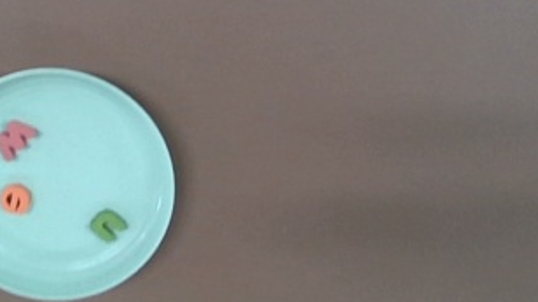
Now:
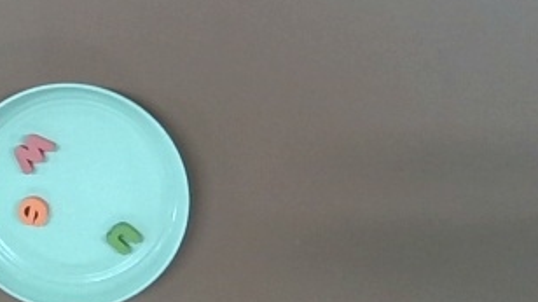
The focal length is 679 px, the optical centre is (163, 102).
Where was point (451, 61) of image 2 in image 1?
[442, 45]
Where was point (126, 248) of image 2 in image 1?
[111, 236]
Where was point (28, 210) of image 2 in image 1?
[10, 198]
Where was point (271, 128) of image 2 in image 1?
[258, 113]
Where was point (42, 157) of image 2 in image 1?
[24, 144]
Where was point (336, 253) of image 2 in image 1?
[324, 240]
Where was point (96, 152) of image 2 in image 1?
[80, 139]
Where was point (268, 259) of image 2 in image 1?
[255, 245]
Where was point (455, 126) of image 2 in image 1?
[445, 111]
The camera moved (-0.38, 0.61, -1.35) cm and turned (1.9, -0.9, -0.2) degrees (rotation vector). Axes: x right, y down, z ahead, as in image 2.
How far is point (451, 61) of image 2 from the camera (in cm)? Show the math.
Same point in image 1: (442, 45)
Lens distortion: small
Corrected for the turn = (442, 45) rotated by (-1.9, 0.9, 0.2) degrees = (454, 68)
Parallax in y = 68 - 61 = 7 px, too small to triangulate
Depth by eye ~ 56.2 cm
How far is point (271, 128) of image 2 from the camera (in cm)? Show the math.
Same point in image 1: (258, 113)
Lens distortion: small
Corrected for the turn = (258, 113) rotated by (-1.9, 0.9, 0.2) degrees = (269, 136)
Parallax in y = 136 - 128 = 8 px, too small to triangulate
Depth by eye ~ 57.5 cm
